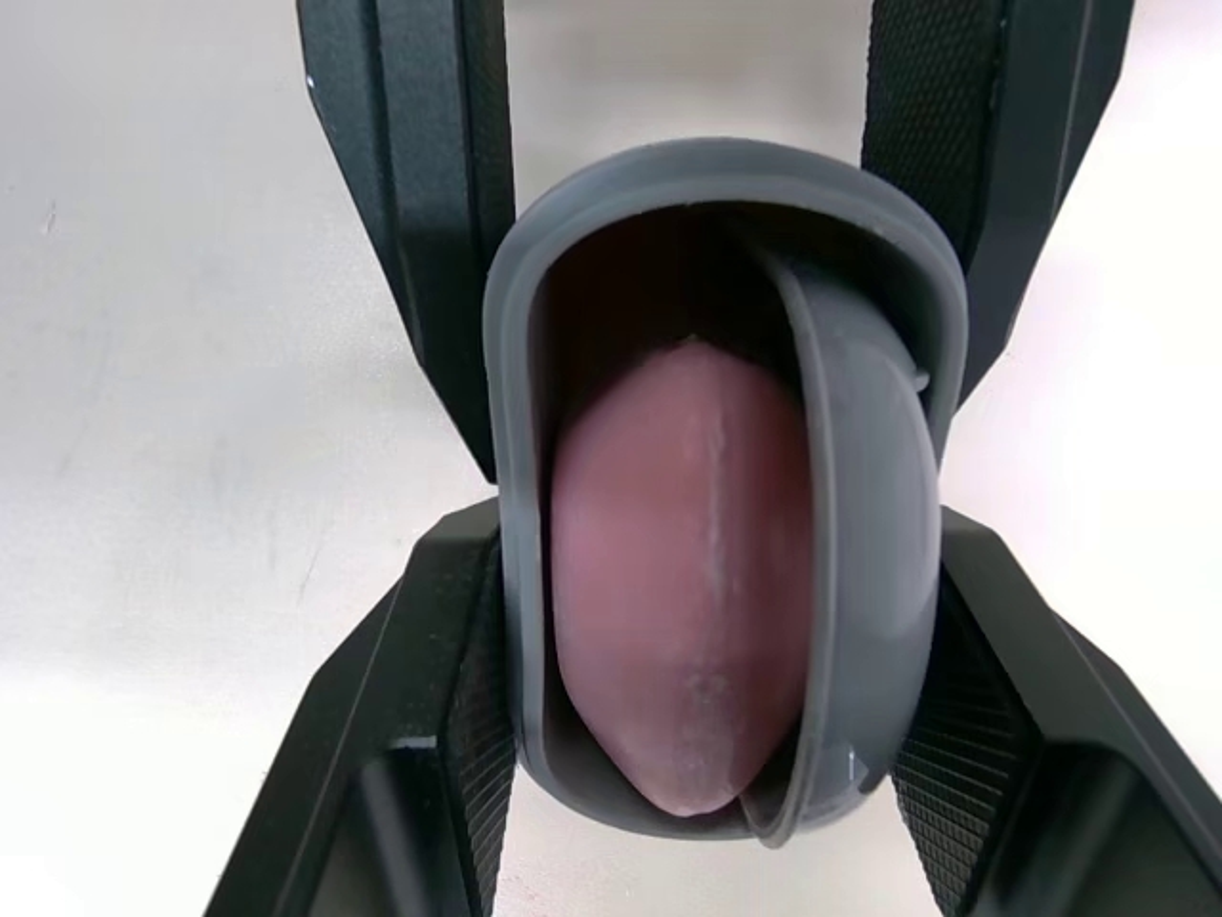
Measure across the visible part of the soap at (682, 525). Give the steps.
True span ≈ 4.2 cm
Edges: (682, 344), (682, 814)
Apparent span = 814 − 344 = 470 px
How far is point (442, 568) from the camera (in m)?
0.068
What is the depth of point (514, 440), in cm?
6.3
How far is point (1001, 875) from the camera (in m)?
0.063
